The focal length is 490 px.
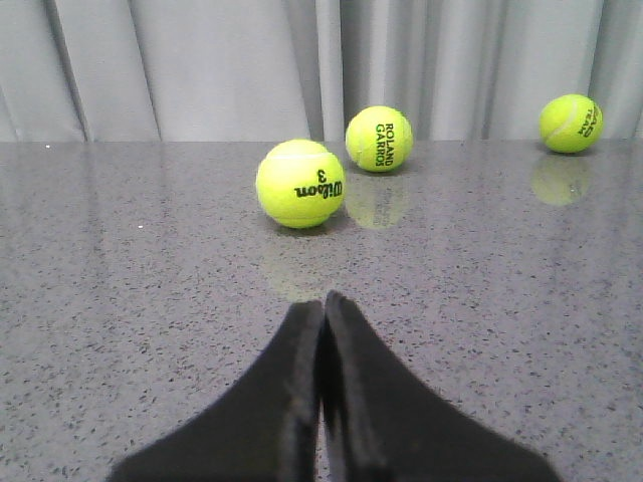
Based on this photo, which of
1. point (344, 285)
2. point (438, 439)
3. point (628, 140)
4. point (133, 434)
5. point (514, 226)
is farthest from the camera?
point (628, 140)

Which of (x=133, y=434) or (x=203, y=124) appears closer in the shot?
(x=133, y=434)

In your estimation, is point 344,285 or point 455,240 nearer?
point 344,285

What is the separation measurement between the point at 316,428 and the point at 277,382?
0.016 meters

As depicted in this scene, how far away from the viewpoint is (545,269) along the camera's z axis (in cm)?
32.0

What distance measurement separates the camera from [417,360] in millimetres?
239

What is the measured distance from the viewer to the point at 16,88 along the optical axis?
0.616 metres

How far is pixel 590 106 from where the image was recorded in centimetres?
53.6

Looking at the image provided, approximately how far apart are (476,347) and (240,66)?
0.474 meters

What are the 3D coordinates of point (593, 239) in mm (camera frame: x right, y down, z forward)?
(196, 15, 360)

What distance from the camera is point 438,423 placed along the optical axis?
6.8 cm

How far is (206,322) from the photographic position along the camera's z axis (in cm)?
27.1

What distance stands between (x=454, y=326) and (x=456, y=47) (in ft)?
1.426

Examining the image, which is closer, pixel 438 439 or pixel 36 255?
pixel 438 439

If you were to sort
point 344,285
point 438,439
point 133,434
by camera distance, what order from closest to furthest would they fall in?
point 438,439 < point 133,434 < point 344,285

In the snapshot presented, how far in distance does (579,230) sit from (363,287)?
18.6cm

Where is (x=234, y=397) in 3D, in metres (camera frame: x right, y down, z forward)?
(-0.013, 0.027, 0.076)

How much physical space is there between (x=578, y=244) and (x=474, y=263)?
85 mm

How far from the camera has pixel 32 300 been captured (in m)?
0.296

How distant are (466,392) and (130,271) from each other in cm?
22.3

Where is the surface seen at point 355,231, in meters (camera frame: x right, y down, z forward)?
(0.025, 0.010, 0.379)

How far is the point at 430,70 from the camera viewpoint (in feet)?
2.055

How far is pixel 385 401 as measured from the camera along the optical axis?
7.4cm
